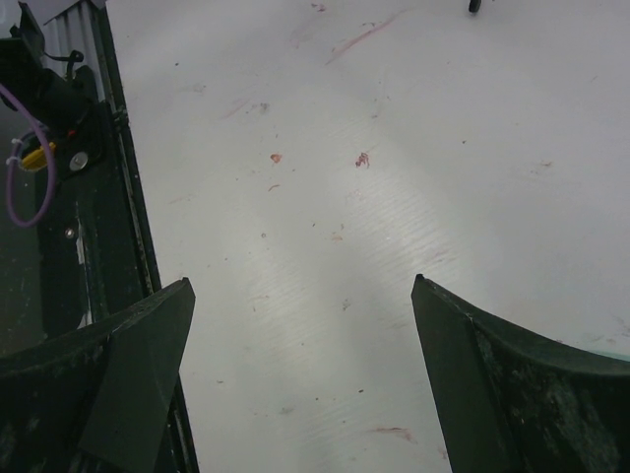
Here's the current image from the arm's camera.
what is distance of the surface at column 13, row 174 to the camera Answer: The depth is 53.1 centimeters.
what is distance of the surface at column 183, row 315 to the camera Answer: The depth is 13.9 centimeters.
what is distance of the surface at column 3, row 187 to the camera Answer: The depth is 52.8 centimeters.
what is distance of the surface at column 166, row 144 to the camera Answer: The depth is 46.0 centimeters.
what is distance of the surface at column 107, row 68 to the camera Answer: The depth is 56.9 centimeters.
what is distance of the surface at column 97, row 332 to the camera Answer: The depth is 9.5 centimeters.
